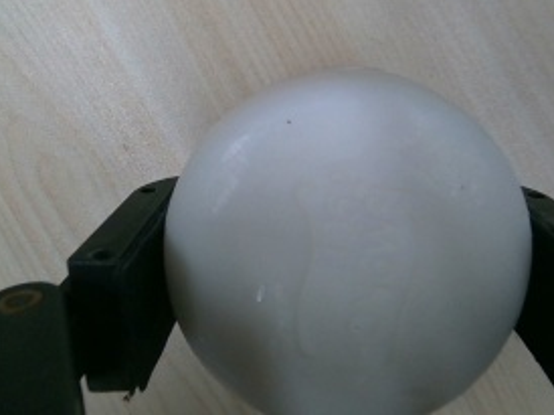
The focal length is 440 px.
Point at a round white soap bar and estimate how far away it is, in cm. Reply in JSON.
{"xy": [348, 219], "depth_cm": 6.7}
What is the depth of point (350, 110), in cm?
6.9
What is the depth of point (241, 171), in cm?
6.9
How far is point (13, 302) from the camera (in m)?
0.064
